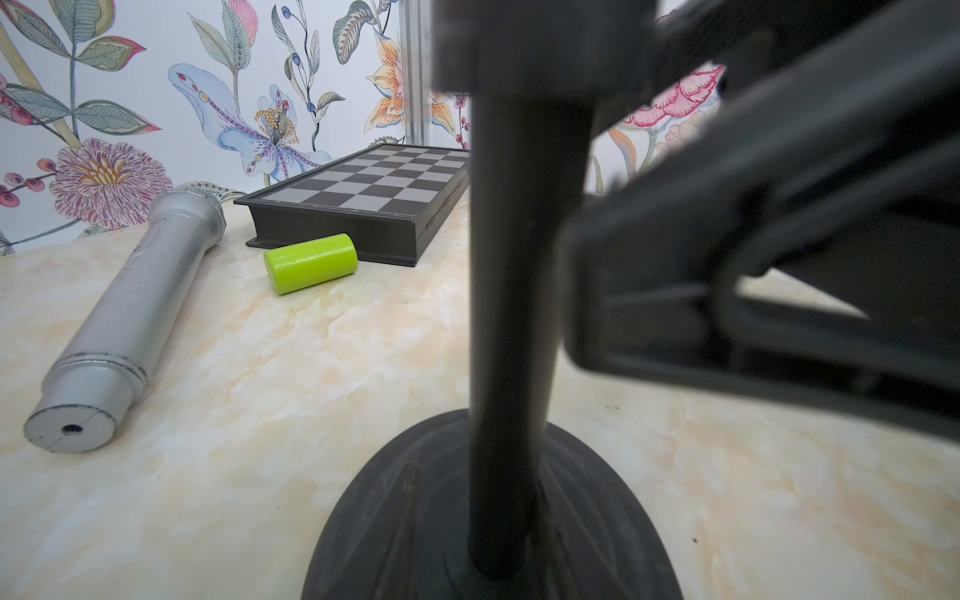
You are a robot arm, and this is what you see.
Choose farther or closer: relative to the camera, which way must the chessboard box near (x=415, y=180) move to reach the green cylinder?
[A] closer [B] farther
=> A
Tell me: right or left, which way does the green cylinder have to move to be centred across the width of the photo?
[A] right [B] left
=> A
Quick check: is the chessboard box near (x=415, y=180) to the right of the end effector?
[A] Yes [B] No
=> B
